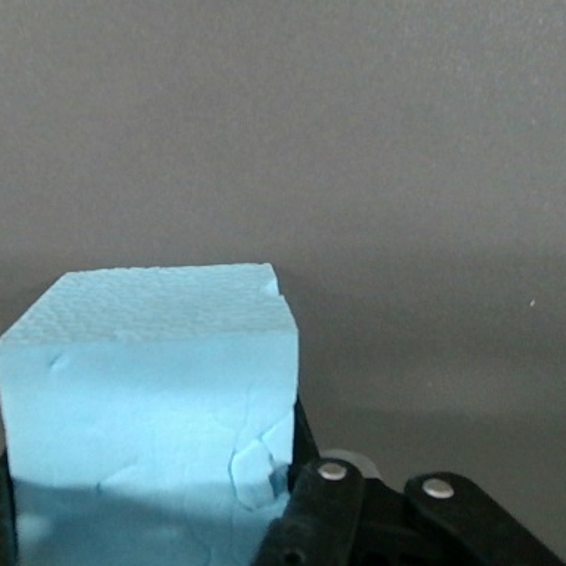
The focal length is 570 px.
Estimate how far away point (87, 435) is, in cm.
11.9
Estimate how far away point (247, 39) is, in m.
0.156
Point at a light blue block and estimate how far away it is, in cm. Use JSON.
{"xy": [148, 382], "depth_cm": 11.7}
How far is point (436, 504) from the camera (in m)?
0.103
